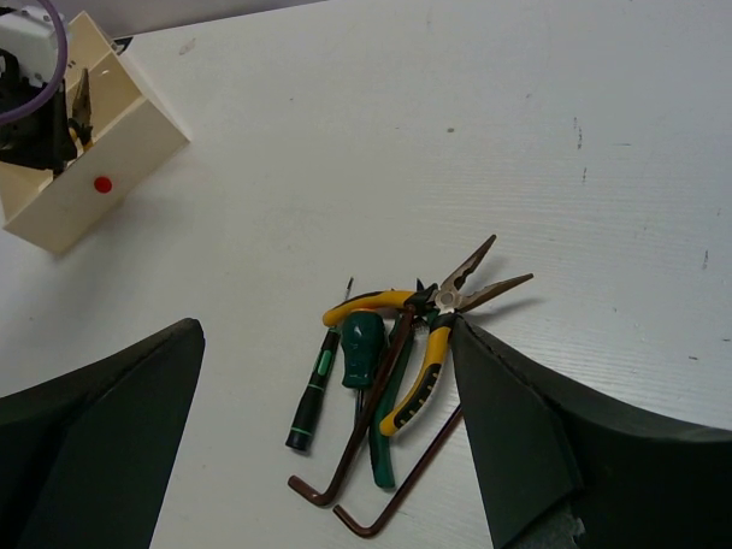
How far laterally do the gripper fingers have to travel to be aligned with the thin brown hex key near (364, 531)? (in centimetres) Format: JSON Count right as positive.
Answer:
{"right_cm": 1.8}
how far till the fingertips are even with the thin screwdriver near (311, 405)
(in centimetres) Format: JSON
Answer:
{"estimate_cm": 7.2}
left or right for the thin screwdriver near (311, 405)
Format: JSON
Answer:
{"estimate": "left"}
